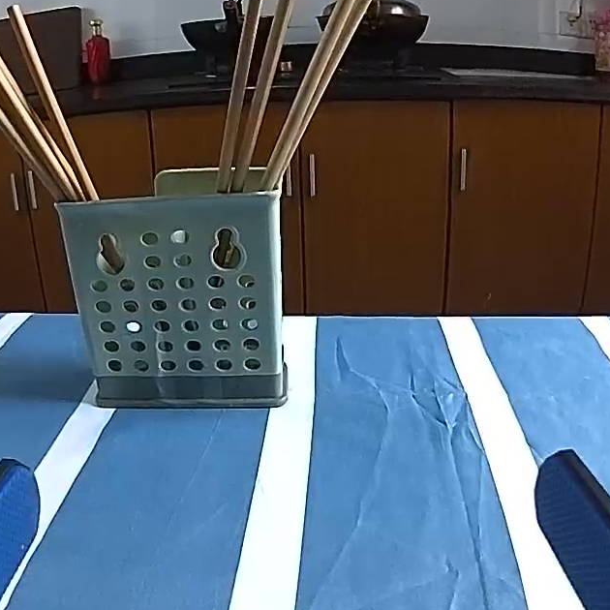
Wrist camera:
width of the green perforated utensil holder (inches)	5.0
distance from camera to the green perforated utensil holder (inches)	13.6
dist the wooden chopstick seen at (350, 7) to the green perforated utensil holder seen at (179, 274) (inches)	7.0
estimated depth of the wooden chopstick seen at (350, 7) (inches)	10.6
